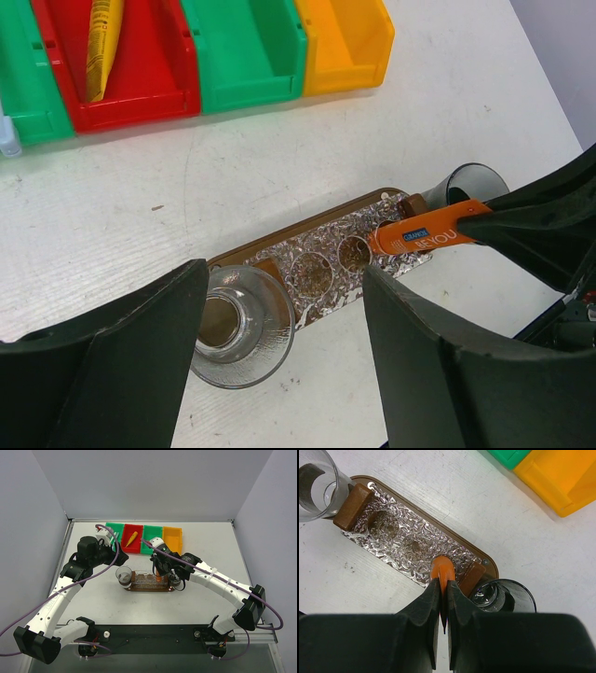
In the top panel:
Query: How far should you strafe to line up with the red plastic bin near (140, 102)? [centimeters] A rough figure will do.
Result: left 15 cm
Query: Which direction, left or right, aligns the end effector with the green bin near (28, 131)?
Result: left
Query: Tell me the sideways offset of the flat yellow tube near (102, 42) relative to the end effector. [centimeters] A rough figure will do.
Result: left 19 cm
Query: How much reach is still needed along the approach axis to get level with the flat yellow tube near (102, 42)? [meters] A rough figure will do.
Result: approx. 0.28 m
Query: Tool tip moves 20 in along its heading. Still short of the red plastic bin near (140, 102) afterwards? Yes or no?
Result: no
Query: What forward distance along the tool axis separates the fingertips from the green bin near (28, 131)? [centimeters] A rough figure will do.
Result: approx. 18 cm
